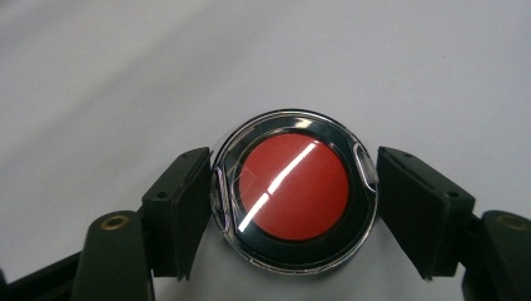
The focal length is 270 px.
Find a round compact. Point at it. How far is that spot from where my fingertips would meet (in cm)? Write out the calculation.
Where the fingertips would meet: at (290, 166), depth ≈ 11.2 cm
Round compact: at (296, 178), depth ≈ 8.6 cm
Forward = object depth − fingertip depth = 8.6 − 11.2 = -2.6 cm
Right of the fingertips ≈ -0.1 cm
Down from the fingertips ≈ 0.2 cm
Distance = √(forward² + right² + down²) = √((-2.6)² + (-0.1)² + 0.2²) = 2.6 cm
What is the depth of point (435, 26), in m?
0.142
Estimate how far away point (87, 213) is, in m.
0.104
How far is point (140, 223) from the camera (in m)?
0.063
